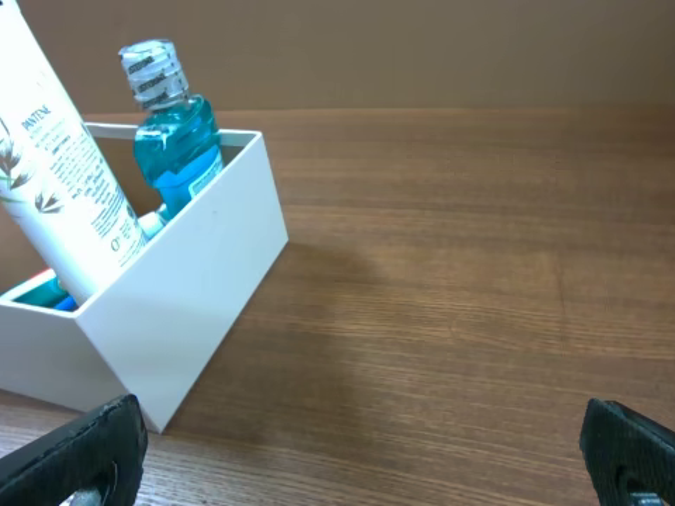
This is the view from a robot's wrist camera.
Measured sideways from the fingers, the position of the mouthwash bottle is 12.3 cm to the left.
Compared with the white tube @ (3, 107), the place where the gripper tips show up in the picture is lower.
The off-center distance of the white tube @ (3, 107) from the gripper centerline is 14.9 cm to the left.
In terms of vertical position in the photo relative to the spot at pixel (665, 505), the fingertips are further up.
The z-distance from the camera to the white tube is 18.0 cm.
